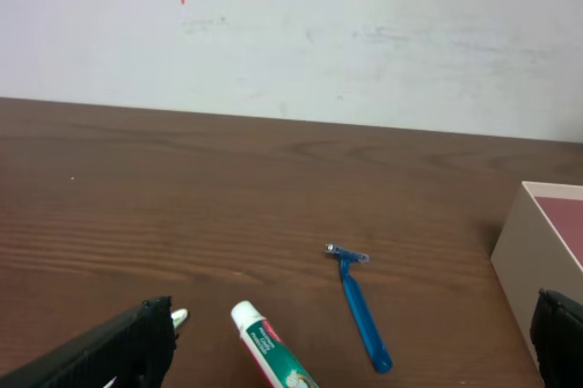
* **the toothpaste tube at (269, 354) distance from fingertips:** 17.4 centimetres
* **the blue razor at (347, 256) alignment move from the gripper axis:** 0.1 centimetres to the right and 14.6 centimetres down
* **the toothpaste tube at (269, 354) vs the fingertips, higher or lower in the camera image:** lower
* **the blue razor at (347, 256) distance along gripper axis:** 21.3 centimetres
